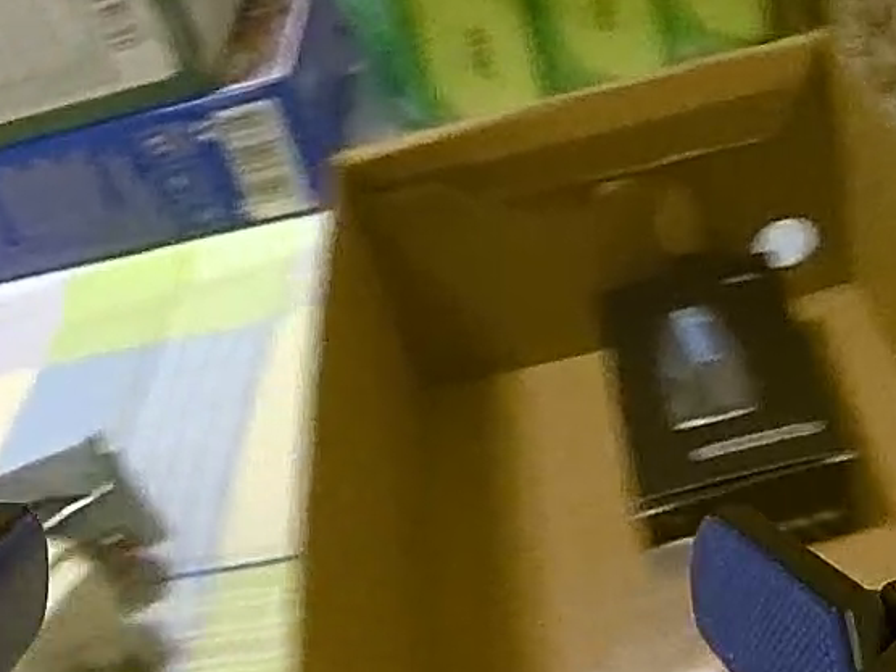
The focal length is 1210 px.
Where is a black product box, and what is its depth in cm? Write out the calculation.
Position in the image: (727, 403)
Edge pixels: (622, 424), (831, 383)
Size in pixels = √((831 − 622)² + (424 − 383)²) = 213 px
Actual size ≈ 8.0 cm
Distance from the camera = focal length × actual size / size in pixels = 1210 × 8.0 / 213 = 45.4 cm
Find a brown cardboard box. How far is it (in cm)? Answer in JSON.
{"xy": [476, 571], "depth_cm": 45.4}
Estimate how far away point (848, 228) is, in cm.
50.9
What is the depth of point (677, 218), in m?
0.506
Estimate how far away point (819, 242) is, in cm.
51.5
